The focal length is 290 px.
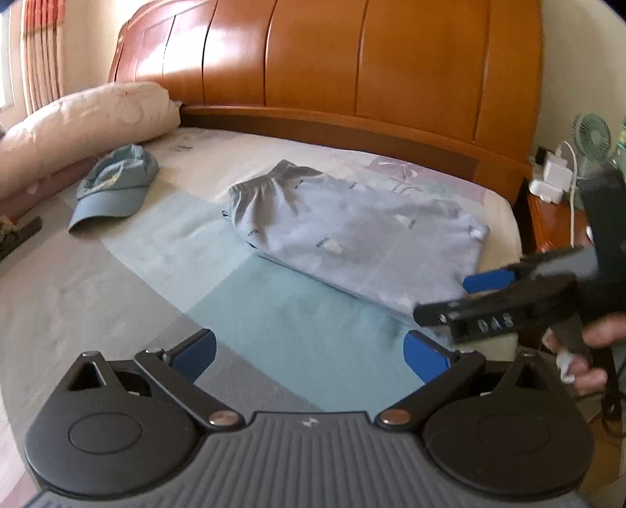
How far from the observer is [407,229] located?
32.9 cm

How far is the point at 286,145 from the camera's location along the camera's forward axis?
609 mm

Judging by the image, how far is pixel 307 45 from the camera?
1.746 ft

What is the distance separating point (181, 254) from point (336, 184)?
22.8cm

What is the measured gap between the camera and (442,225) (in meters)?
0.335

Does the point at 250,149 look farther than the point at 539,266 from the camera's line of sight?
Yes

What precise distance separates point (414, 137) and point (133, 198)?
0.525 meters

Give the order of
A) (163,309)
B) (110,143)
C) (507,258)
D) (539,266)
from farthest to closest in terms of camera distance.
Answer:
(110,143) → (507,258) → (163,309) → (539,266)

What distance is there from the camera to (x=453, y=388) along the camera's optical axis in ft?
0.223

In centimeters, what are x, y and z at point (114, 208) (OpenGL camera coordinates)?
(-31.2, 8.9, -38.4)

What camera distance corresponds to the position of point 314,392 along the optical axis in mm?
198

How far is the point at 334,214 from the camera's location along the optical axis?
344 mm

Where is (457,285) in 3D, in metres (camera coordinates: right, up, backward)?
(0.147, -0.021, -0.263)

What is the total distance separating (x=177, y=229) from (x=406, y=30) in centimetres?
55.5

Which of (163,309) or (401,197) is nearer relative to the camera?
(163,309)

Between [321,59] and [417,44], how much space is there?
0.220 m

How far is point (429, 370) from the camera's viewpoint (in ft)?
0.336

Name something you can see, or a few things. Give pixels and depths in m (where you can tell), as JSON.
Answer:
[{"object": "small fan", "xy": [591, 141]}, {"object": "wooden headboard", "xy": [352, 70], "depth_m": 0.513}, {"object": "nightstand", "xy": [556, 223], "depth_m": 0.349}, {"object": "long pink pillow", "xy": [78, 129], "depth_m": 0.493}, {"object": "blue cap", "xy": [114, 188], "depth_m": 0.408}]
